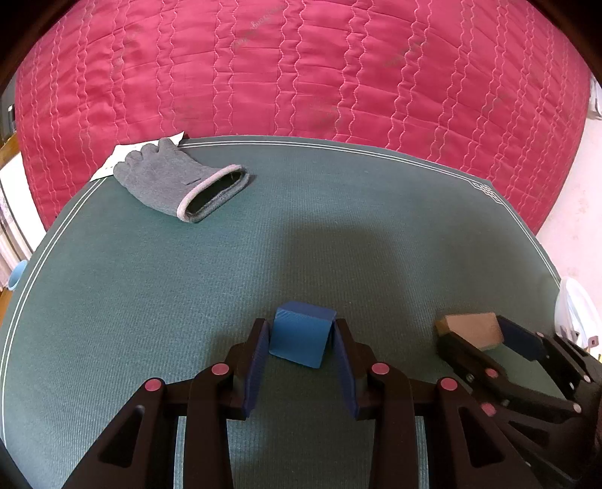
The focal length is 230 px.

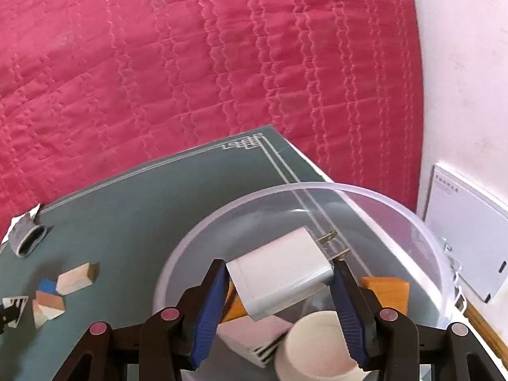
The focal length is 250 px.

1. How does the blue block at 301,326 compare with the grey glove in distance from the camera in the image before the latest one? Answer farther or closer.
closer
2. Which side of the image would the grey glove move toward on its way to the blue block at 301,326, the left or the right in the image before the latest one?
right
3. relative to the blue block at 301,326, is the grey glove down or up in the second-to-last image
up
